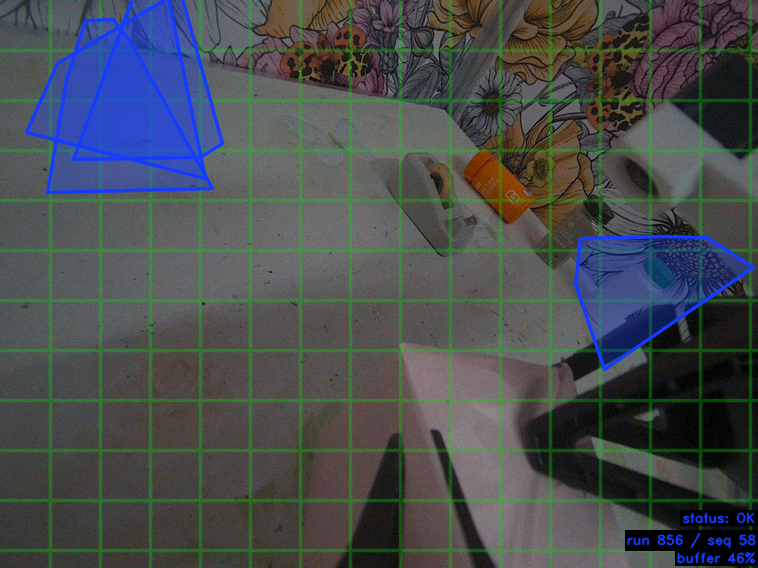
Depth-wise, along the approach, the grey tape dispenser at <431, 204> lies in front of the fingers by 30.3cm.
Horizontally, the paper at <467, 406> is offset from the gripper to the right.
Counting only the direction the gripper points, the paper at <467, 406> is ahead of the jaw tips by 2.0cm.
